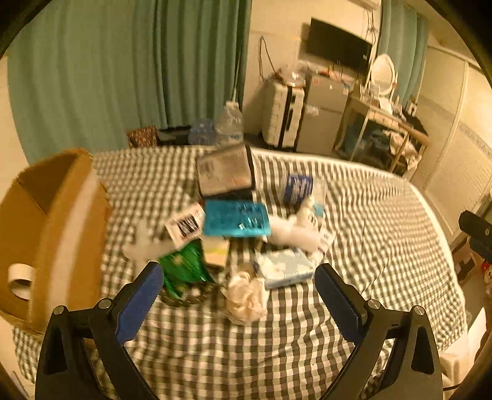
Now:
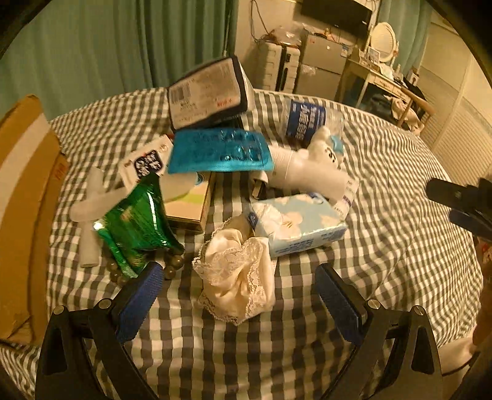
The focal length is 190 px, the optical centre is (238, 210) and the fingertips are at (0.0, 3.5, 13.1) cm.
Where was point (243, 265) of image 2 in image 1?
[250, 292]
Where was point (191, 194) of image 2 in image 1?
[219, 249]
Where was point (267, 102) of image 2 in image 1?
[271, 169]
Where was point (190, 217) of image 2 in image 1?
[218, 263]
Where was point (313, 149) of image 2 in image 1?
[300, 215]
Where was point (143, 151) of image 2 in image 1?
[182, 214]
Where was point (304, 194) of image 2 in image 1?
[289, 250]
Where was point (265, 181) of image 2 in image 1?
[265, 241]
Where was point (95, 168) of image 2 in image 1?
[138, 217]
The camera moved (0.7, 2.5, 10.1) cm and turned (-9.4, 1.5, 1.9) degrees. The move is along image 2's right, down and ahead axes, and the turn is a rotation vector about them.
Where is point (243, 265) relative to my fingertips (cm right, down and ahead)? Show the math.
Match in image 1: (250, 292)
Lens distortion: small
With the camera's turn undone = (250, 292) rotated by (9.4, -1.5, -1.9) degrees = (247, 257)
Shift in y = 257 - 265 = -8 px, too small to triangulate
Depth by eye ≈ 10.9 cm
Right of the camera = (x - centre x) · depth / focal length = (243 - 238) · 10.9 / 190 = 0.3 cm
Down from the camera = (y - centre y) · depth / focal length = (265 - 210) · 10.9 / 190 = 3.2 cm
From the fingertips = (right, down, depth) - fingertips = (0.3, 3.2, 10.9) - (0.0, 3.5, 13.1) = (0.3, -0.3, -2.2) cm
Between the fingers? yes
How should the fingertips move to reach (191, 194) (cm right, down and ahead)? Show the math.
Match in image 1: (219, 249)
Lens distortion: small
With the camera's turn undone = (219, 249) rotated by (9.4, -1.5, -1.9) degrees = (215, 218)
Shift in x = 215 - 191 = 24 px
Pixels from centre = 215 - 238 = -23 px
Depth = (focal length · move right - pixels from centre · move ahead) / shift = (190 · 0.7 - (-23) · 10.1) / 24 = (133 - (-232.3)) / 24 = 365.3 / 24 = 15.2 cm
Right of the camera = (x - centre x) · depth / focal length = (191 - 238) · 15.2 / 190 = -3.8 cm
Down from the camera = (y - centre y) · depth / focal length = (194 - 210) · 15.2 / 190 = -1.3 cm
From the fingertips = (right, down, depth) - fingertips = (-3.8, -1.3, 15.2) - (0.0, 3.5, 13.1) = (-3.8, -4.8, 2.1) cm
Between the fingers? no
